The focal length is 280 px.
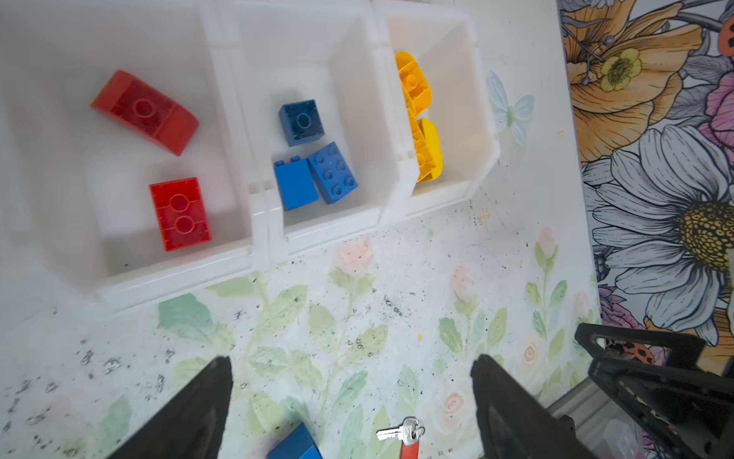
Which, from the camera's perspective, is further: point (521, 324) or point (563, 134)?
point (563, 134)

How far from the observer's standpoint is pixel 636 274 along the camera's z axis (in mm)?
540

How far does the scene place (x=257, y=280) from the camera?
10.01 inches

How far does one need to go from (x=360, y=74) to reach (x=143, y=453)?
0.26 m

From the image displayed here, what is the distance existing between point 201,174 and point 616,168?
674 millimetres

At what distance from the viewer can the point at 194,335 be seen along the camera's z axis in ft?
0.76

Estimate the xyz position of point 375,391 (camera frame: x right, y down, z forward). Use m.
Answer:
(0.008, 0.161, 0.310)

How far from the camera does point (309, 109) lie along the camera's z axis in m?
0.26

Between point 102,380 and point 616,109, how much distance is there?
0.78 meters

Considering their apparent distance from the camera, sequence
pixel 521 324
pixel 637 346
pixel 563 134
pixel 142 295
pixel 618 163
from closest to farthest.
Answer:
pixel 142 295
pixel 637 346
pixel 521 324
pixel 563 134
pixel 618 163

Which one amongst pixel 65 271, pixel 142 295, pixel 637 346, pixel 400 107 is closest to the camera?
pixel 65 271

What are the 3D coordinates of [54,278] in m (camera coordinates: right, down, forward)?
(-0.163, 0.024, 0.141)

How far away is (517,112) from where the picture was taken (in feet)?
1.42

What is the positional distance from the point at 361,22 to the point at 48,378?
1.107 ft

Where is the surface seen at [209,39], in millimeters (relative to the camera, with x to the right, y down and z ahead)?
(-100, -113, 168)

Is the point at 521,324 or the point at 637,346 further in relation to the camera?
the point at 521,324

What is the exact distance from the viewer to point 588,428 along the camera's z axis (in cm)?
49.1

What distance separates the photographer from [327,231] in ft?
0.79

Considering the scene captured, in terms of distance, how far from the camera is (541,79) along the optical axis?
463 millimetres

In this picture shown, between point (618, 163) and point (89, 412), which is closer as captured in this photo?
point (89, 412)

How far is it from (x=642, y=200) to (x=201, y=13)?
26.92 inches

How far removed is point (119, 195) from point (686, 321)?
0.79m

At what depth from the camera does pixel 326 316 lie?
285 mm
